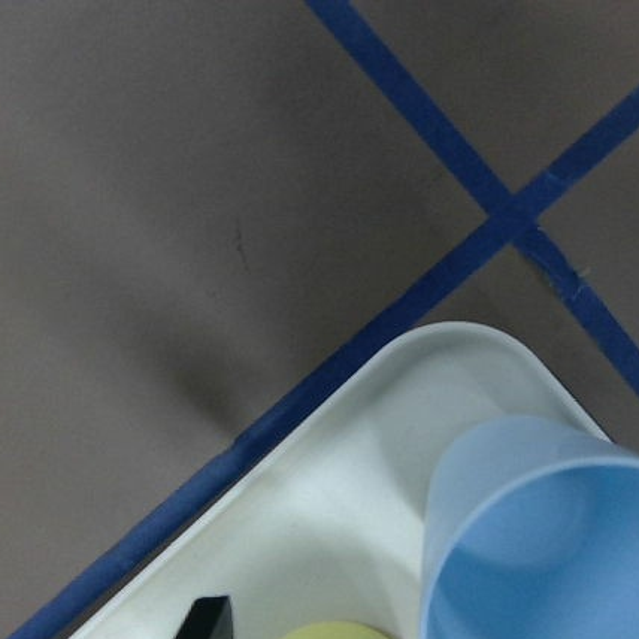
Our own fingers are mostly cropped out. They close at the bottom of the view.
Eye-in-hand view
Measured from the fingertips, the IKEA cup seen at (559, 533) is 8.0 cm away.
